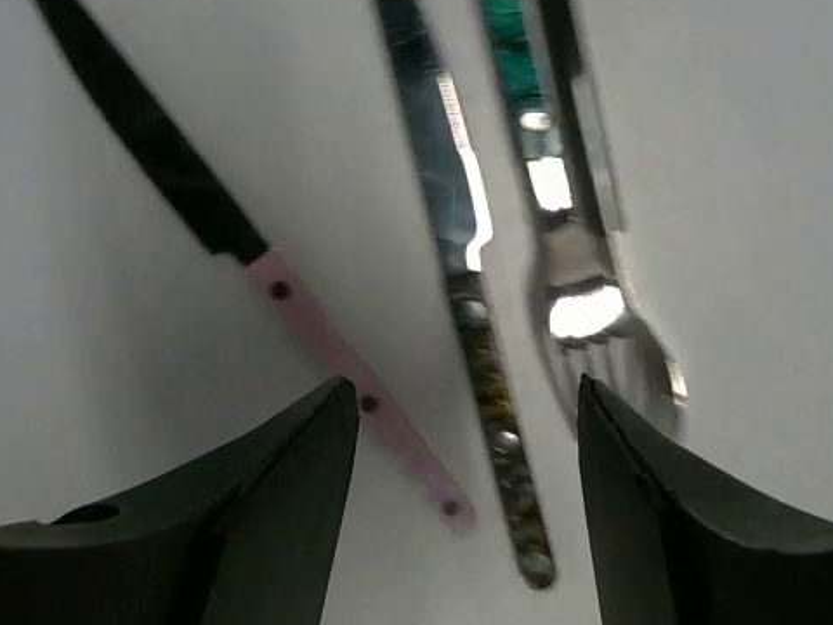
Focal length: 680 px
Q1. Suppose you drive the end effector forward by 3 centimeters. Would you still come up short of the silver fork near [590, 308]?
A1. yes

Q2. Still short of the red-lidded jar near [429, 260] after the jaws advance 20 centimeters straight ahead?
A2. I can't answer that: there isn't a red-lidded jar in the photo.

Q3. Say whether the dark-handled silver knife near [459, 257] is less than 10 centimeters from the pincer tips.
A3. yes

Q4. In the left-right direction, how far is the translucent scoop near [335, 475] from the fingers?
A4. I can't answer that: there isn't a translucent scoop in the photo.

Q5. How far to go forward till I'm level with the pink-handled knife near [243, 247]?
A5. 7.3 centimeters

